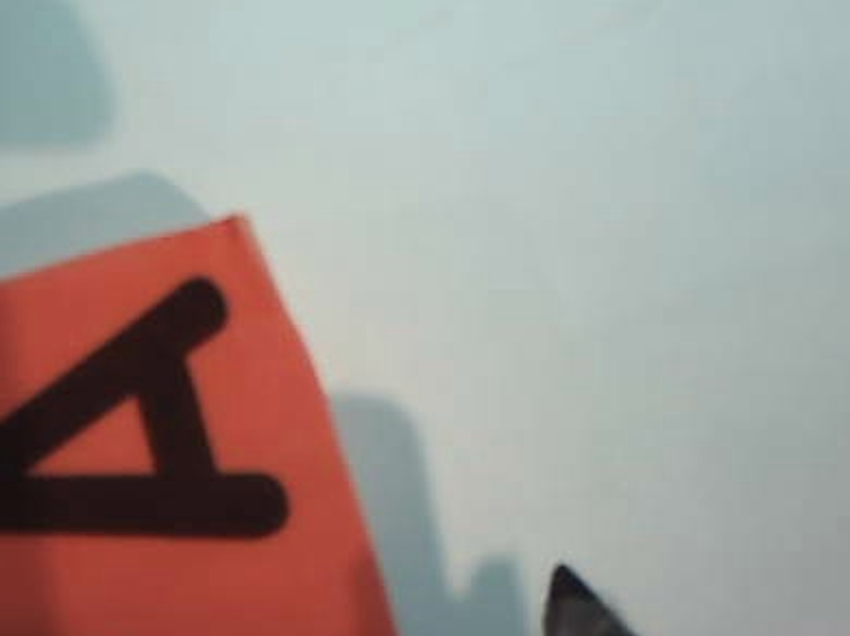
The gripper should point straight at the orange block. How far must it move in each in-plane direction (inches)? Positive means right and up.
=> -0.4, 0.4
